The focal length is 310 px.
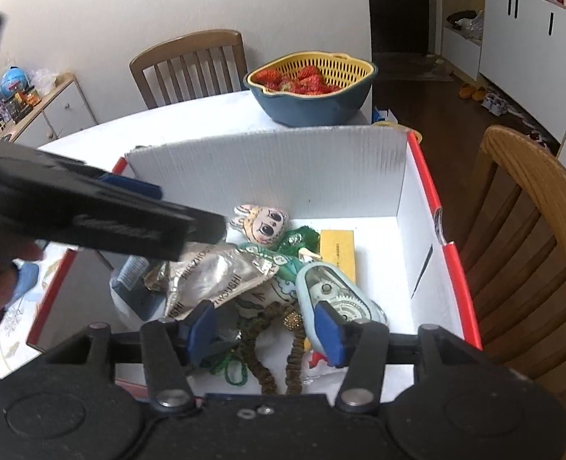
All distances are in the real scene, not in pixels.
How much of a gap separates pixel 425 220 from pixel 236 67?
109.1 cm

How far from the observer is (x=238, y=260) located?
248mm

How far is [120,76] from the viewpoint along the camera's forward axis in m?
1.106

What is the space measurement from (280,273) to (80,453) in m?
0.219

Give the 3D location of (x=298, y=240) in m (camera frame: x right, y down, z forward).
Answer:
(0.014, 0.009, 0.283)

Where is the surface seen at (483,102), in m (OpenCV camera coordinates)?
(1.495, -0.943, 1.820)

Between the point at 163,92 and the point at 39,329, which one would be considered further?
the point at 163,92

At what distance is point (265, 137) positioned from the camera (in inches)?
10.52

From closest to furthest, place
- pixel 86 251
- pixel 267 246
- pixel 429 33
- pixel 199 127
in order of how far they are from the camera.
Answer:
pixel 86 251, pixel 267 246, pixel 199 127, pixel 429 33

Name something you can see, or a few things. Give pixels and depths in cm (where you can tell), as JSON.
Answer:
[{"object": "small plush doll", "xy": [261, 223], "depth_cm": 30.1}, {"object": "pale blue geared dispenser", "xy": [336, 297]}, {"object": "brown bead bracelet", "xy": [273, 347]}]

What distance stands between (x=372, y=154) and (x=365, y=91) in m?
0.202

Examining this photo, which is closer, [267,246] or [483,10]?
[267,246]

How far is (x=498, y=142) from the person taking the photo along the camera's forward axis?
0.401 meters

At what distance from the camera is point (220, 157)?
285 millimetres

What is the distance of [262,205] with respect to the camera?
32.6cm

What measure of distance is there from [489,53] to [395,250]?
2390mm

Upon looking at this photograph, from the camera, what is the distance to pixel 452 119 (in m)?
1.769

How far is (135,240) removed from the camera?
0.113 meters
